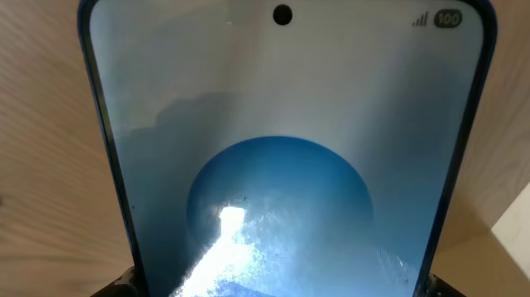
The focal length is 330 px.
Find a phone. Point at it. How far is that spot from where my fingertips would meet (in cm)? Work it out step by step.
Where the fingertips would meet: at (279, 291), depth ≈ 9.5 cm
Phone: at (286, 103), depth ≈ 6.7 cm
Ahead = object depth - fingertip depth = 6.7 - 9.5 = -2.8 cm
Right of the fingertips ≈ 0.2 cm
Down from the fingertips ≈ -4.9 cm
Total distance = √(ahead² + right² + down²) = √((-2.8)² + 0.2² + (-4.9)²) = 5.6 cm
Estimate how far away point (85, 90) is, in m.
0.150
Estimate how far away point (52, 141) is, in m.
0.167
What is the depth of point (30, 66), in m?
0.133
